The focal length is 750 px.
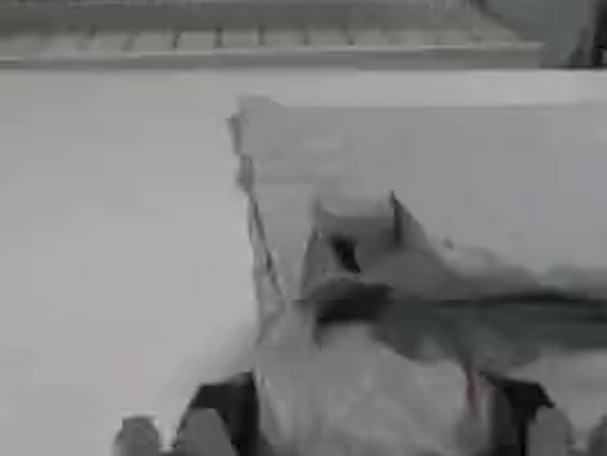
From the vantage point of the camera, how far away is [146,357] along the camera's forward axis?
24.9cm

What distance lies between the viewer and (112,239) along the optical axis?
1.062 feet

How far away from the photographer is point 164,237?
1.065ft

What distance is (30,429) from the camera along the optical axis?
21.8 cm

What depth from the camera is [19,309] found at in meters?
0.274

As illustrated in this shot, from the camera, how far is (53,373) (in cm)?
24.2

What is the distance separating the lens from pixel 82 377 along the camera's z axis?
241 mm

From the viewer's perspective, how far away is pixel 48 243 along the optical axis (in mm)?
319
